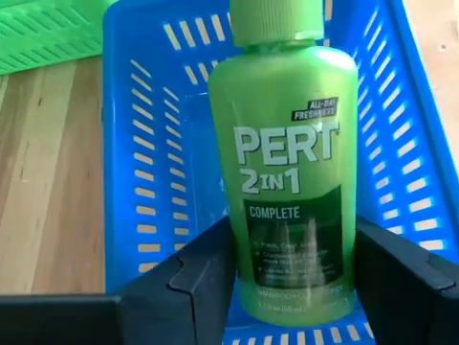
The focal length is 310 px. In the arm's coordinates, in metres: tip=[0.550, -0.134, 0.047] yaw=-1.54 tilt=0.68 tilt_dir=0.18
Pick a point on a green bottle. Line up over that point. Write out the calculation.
Green bottle: at (283, 182)
Where the gripper would land: (296, 225)
Gap right in the picture ~ -0.002 m
Gap up in the picture ~ 0.005 m
Picture right, in the arm's axes = (cos(yaw), sin(yaw)) = (cos(-1.54), sin(-1.54)) = (0.031, -1.000)
Picture up, in the arm's axes = (-sin(yaw), cos(yaw)) = (1.000, 0.031)
Move = gap right * picture right + gap up * picture up = -0.002 * (0.031, -1.000) + 0.005 * (1.000, 0.031) = (0.005, 0.002) m
Target = tip + move = (0.550, -0.134) + (0.005, 0.002) = (0.555, -0.132) m
Length of the move = sqrt(0.005**2 + 0.002**2) = 0.005 m
Lined up to begin with (within 0.02 m)? 0.005 < 0.02, so yes
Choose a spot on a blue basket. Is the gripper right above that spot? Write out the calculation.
Blue basket: at (136, 144)
Where the gripper would land: (296, 225)
Gap right in the picture ~ -0.062 m
Gap up in the picture ~ 0.032 m
Picture right, in the arm's axes = (cos(yaw), sin(yaw)) = (cos(-1.54), sin(-1.54)) = (0.031, -1.000)
Picture up, in the arm's axes = (-sin(yaw), cos(yaw)) = (1.000, 0.031)
Move = gap right * picture right + gap up * picture up = -0.062 * (0.031, -1.000) + 0.032 * (1.000, 0.031) = (0.030, 0.063) m
Target = tip + move = (0.550, -0.134) + (0.030, 0.063) = (0.580, -0.071) m
Length of the move = sqrt(0.030**2 + 0.063**2) = 0.070 m
Lined up (within 0.02 m)? 0.070 >= 0.02, so no
